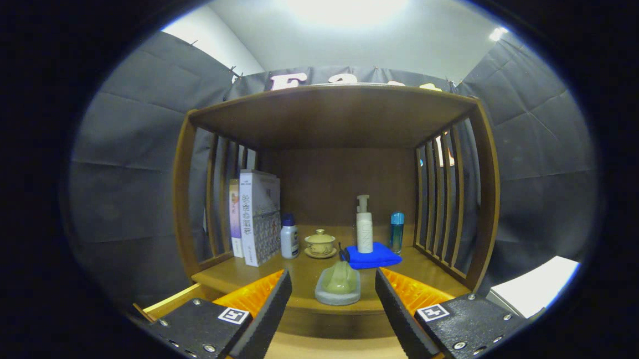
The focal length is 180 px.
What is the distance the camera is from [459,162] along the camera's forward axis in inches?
10.85

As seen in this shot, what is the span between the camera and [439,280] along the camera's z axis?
0.241m

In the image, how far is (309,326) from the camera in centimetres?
18.6

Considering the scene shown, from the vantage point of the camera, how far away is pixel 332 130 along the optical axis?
1.403 ft

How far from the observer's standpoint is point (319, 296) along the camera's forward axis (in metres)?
0.224

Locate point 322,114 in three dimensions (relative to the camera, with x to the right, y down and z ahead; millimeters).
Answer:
(4, -149, 343)

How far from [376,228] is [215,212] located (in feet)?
1.509

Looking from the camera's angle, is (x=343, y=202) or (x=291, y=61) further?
(x=291, y=61)

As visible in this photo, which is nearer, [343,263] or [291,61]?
[343,263]

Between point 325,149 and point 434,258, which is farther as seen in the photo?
point 325,149

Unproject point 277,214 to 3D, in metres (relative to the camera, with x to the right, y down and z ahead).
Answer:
(-0.121, 0.113, 0.504)

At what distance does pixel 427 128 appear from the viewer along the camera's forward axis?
0.359m

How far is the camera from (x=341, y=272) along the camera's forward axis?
25.0cm

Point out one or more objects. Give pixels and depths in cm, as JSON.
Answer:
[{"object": "grey tray", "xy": [336, 296], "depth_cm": 21.5}]

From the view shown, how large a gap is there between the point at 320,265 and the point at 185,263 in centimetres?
30.8

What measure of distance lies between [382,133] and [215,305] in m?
0.475

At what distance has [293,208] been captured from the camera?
573mm

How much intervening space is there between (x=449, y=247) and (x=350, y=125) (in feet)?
1.282
